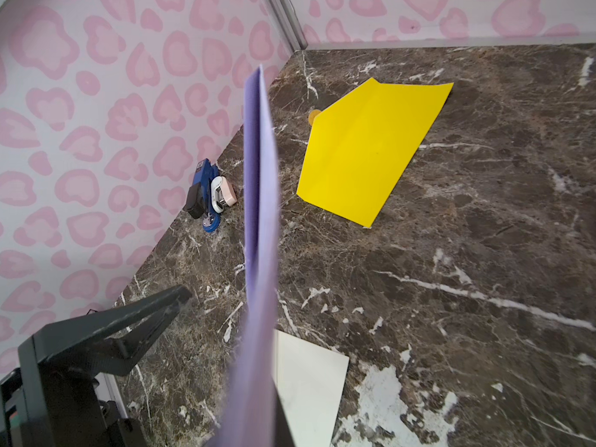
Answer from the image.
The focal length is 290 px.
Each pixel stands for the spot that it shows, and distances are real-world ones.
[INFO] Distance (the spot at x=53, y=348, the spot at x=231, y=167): 480 mm
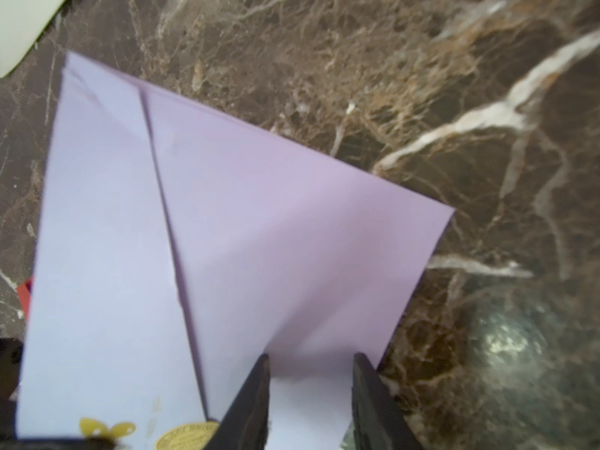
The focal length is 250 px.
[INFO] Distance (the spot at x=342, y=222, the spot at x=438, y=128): 44 mm
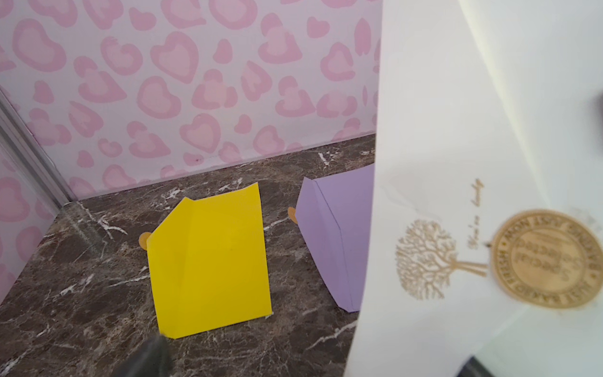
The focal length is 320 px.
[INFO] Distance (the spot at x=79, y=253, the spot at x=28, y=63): 284 mm
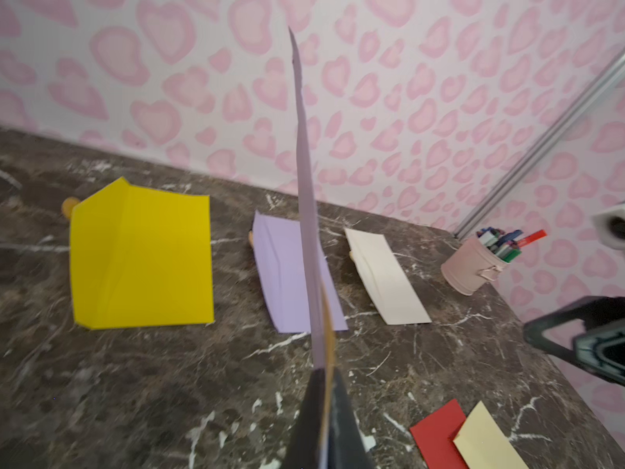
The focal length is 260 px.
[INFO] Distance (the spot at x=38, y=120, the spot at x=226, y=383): 476 mm
